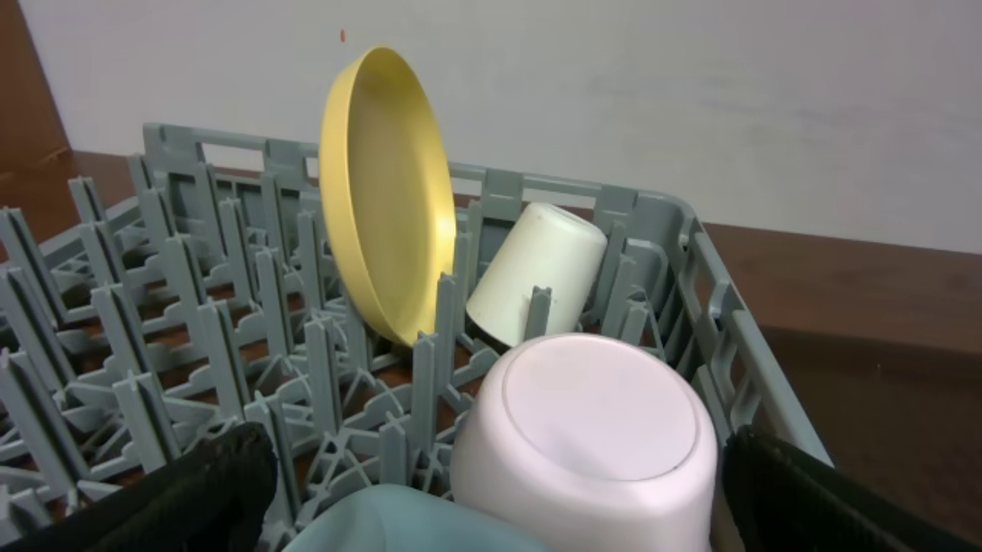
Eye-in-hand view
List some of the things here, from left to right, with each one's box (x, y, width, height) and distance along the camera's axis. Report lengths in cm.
1. gray dish rack: [0, 124, 830, 425]; 35.0 cm
2. yellow plate: [319, 48, 137, 297]; 23.6 cm
3. white cup: [451, 334, 267, 218]; 18.8 cm
4. white cup: [466, 202, 142, 145]; 30.7 cm

